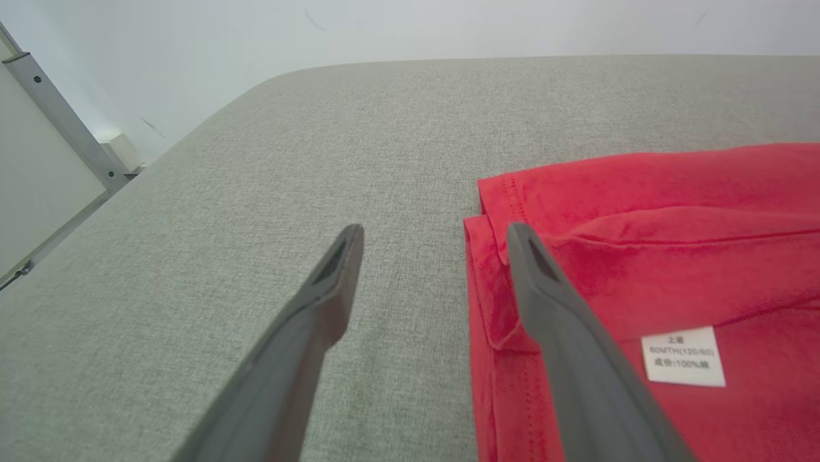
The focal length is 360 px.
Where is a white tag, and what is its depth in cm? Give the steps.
Location: (681, 354)
Opposite edges: (645, 367), (719, 355)
Span in pixels = √((719 − 645)² + (367 − 355)²) = 75 px
Physical span ≈ 2.8 cm
Depth = focal length × physical span / span in pixels = 360 × 2.8 / 75 = 13.4 cm
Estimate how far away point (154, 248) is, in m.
0.21
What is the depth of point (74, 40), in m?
0.66
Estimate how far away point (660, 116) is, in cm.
24.8
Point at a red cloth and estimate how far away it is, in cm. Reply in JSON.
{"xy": [740, 239], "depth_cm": 15.2}
